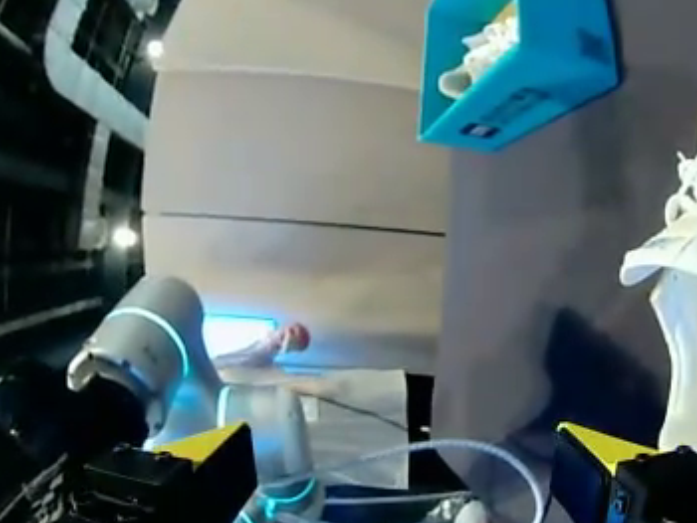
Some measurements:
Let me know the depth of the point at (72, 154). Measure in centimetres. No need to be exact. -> 425 centimetres
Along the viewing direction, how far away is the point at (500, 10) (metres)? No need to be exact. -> 0.67 metres
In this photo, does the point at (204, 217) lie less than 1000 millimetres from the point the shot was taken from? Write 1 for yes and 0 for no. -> 0
